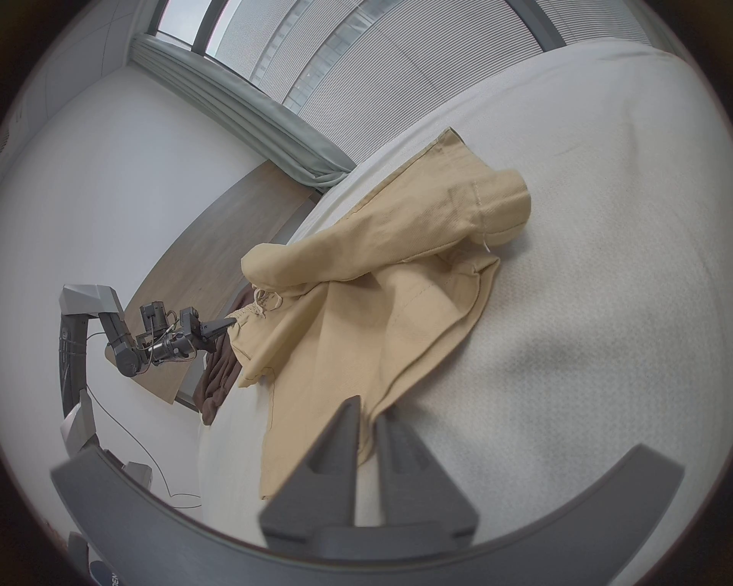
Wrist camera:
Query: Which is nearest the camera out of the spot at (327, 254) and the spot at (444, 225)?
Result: spot at (444, 225)
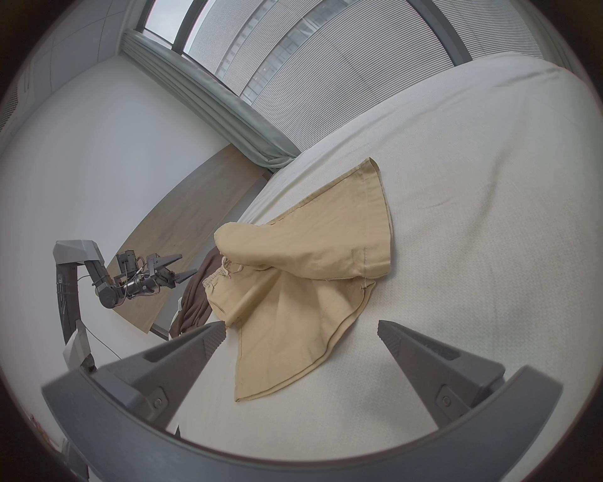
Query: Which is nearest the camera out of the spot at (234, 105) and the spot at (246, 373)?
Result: spot at (246, 373)
